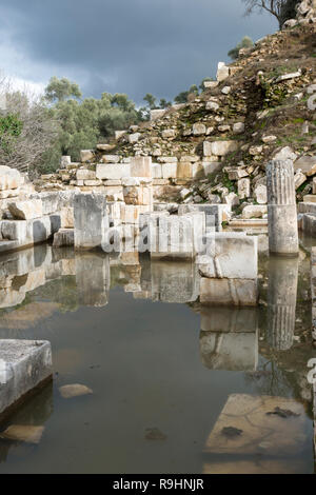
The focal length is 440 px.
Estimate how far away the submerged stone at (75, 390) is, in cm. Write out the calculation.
Endpoints: (59, 393), (90, 388)
True span ≈ 23.7 cm
Span in pixels = sqrt((90 - 59)^2 + (393 - 388)^2) = 31 px
Distance = focal length * true span / span in pixels = 440 * 23.7 / 31 = 336.4 cm
